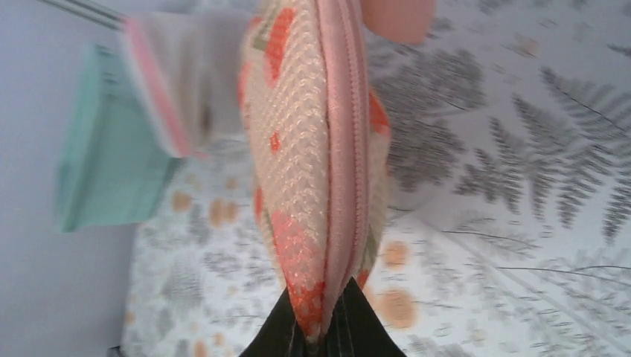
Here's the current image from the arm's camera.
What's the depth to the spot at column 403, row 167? roughly 9.7 in
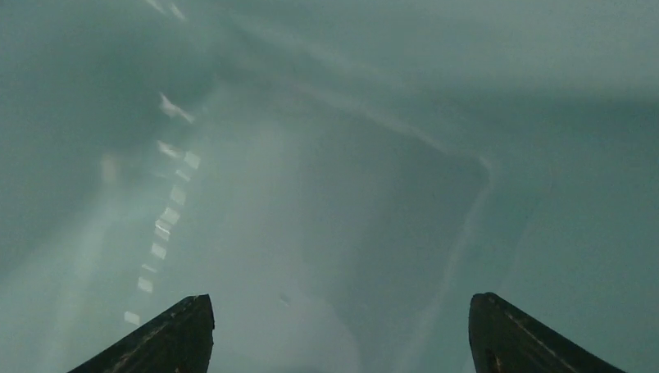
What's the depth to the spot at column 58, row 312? roughly 8.6 in
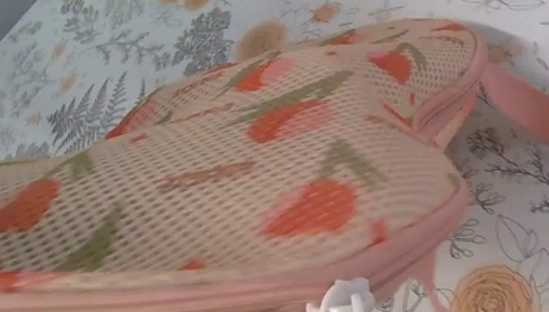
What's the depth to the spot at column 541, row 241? roughly 9.3 in
